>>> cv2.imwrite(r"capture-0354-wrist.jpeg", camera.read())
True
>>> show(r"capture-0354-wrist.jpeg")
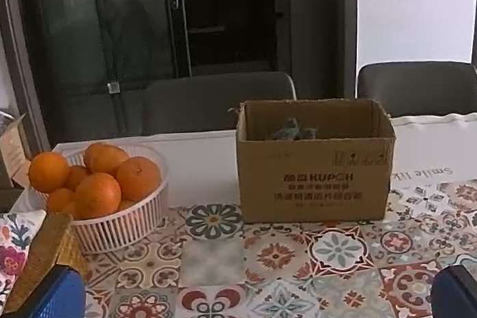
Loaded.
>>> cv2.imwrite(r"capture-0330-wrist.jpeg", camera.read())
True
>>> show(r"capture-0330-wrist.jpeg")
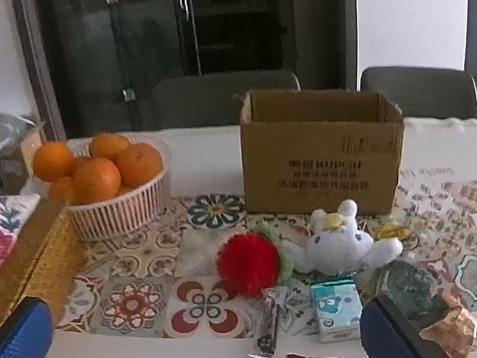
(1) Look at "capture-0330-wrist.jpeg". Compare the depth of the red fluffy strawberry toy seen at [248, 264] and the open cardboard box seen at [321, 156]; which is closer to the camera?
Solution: red fluffy strawberry toy
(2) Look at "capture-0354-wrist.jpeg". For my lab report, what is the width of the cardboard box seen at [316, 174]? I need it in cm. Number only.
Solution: 23.2
